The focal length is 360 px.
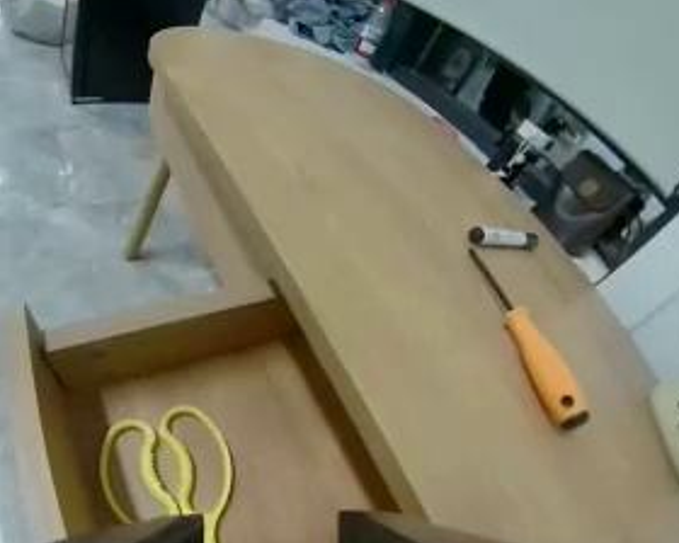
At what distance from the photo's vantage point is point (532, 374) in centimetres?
24.4

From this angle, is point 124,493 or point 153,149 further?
point 153,149

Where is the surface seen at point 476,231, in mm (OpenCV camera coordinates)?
(131, -40, 351)

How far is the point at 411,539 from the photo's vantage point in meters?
0.073

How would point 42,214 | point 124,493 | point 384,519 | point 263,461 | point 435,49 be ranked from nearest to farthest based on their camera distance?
point 384,519 < point 124,493 < point 263,461 < point 42,214 < point 435,49

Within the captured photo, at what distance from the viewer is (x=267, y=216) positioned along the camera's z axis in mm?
229

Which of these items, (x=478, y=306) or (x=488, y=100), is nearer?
(x=478, y=306)

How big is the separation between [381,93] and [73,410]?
66.2cm

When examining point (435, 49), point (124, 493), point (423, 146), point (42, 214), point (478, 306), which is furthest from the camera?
point (435, 49)

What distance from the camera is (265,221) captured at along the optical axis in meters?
0.225

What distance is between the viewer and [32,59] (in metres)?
1.123

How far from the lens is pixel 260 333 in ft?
0.872

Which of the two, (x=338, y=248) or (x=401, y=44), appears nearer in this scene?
(x=338, y=248)

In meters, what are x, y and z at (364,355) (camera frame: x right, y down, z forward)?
(0.014, 0.043, 0.186)

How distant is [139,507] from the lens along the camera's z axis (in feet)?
0.553

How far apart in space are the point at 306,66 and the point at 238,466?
57.0 centimetres

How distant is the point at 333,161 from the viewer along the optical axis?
1.095 feet

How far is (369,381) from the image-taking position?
0.577ft

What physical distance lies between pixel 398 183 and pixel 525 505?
0.967 ft

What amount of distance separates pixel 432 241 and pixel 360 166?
0.103 m

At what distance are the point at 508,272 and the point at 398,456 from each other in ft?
0.843

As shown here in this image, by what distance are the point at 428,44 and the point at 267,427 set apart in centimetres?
133.7

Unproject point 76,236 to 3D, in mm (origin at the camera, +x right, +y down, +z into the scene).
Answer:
(-557, -94, 666)
